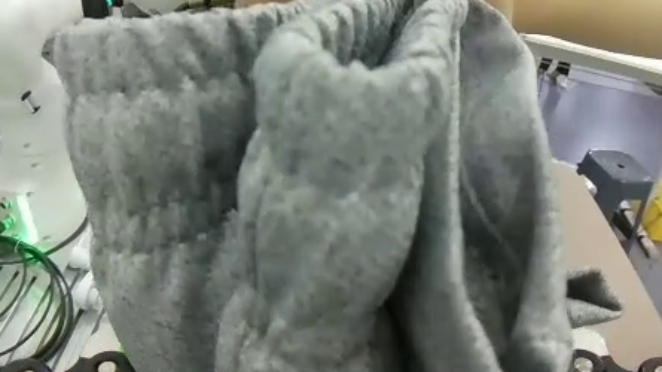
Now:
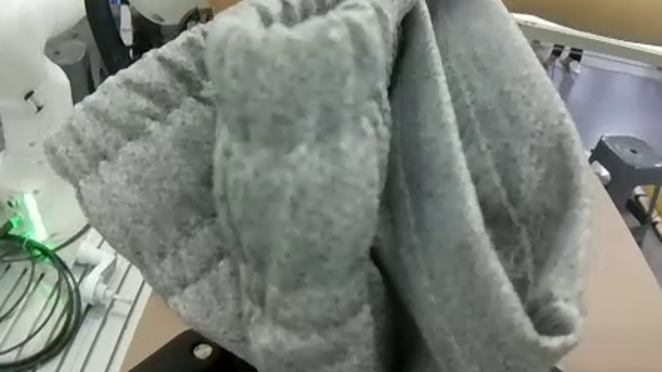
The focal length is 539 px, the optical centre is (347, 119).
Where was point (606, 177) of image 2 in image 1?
[593, 190]
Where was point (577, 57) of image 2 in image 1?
[565, 71]
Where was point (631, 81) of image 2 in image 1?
[619, 96]
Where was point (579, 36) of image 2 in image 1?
[576, 52]
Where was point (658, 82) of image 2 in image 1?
[645, 98]
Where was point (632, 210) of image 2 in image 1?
[618, 224]
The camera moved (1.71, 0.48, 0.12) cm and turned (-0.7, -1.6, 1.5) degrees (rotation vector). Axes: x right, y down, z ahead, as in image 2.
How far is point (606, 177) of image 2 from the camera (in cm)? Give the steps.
Same point in image 1: (593, 190)
Lens distortion: too large to triangulate
Depth ≈ 198.7 cm
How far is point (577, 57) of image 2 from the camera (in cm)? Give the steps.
Same point in image 1: (565, 71)
Lens distortion: too large to triangulate
Depth ≈ 405.8 cm
